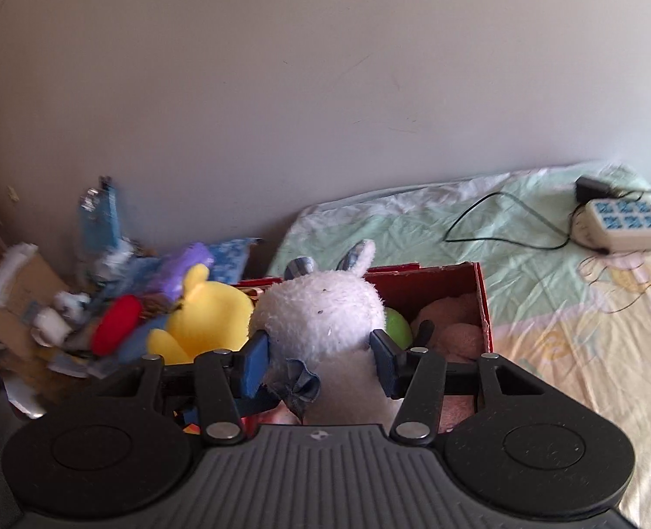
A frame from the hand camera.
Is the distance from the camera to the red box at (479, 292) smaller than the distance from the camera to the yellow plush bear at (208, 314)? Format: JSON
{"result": true}
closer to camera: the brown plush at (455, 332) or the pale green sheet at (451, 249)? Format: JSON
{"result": "brown plush"}
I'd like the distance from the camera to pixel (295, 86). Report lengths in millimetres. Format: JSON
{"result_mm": 548}
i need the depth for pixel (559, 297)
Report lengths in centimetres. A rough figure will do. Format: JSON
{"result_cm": 32}
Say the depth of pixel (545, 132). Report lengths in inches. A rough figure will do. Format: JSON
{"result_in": 19}
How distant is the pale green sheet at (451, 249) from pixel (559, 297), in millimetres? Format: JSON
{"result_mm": 180}
